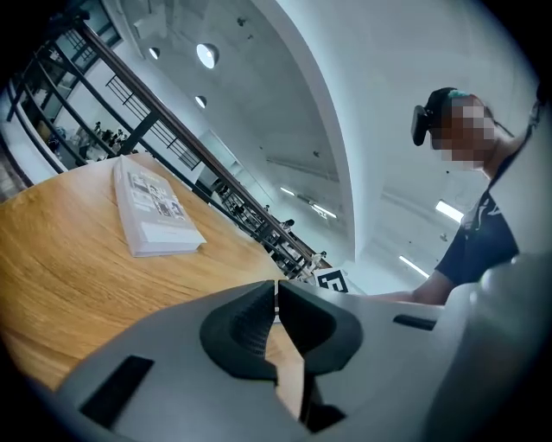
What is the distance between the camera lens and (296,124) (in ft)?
10.533

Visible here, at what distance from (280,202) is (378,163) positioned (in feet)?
16.195

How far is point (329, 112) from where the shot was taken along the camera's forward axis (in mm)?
1010

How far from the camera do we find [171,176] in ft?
1.642

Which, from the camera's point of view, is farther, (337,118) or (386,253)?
(386,253)

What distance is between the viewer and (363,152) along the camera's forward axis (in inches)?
60.02

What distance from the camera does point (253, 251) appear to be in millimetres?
737

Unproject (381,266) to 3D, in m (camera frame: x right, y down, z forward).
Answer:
(4.072, 1.792, 4.120)

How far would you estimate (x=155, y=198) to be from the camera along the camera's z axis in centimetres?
23.1

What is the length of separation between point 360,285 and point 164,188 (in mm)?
5808

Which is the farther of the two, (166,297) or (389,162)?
(389,162)

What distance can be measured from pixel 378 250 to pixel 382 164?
12.616 ft

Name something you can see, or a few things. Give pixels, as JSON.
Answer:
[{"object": "marker cube", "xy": [333, 280]}]

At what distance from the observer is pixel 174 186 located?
0.466 meters

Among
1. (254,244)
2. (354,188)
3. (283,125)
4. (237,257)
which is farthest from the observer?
(283,125)

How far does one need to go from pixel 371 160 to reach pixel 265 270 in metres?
2.334

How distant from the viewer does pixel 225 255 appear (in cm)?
41.3

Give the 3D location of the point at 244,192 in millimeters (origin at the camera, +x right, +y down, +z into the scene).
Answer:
(-239, -214, 948)
